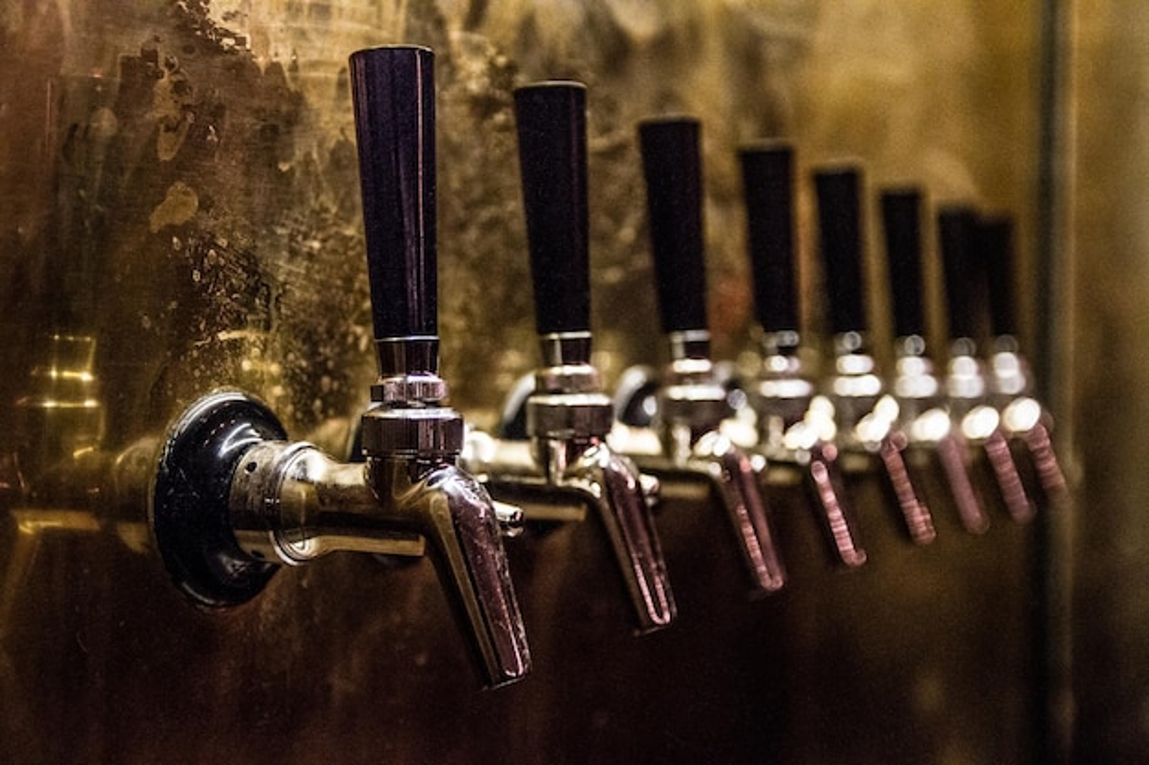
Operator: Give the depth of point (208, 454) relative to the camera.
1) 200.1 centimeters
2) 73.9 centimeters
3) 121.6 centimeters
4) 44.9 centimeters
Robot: 2
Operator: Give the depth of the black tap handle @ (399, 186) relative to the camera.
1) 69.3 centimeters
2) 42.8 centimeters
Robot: 1
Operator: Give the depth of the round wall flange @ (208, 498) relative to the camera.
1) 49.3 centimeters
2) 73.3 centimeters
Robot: 2
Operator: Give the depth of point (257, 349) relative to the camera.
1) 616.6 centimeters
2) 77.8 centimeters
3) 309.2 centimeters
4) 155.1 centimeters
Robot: 2
